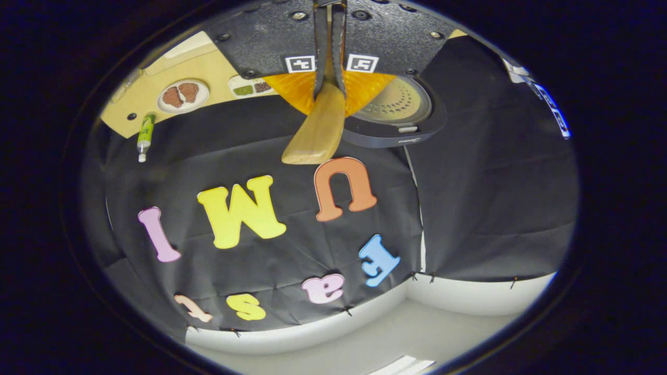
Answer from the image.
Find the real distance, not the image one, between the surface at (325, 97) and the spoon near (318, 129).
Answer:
29 mm.
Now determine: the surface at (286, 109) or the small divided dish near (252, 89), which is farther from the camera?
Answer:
The surface at (286, 109).
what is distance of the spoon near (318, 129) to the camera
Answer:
96 mm.
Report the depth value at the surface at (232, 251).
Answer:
625 mm.
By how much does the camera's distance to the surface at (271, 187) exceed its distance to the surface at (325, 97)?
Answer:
593 mm.
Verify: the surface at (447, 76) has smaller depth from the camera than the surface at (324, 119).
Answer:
No.
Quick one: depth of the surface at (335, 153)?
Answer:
776 mm.
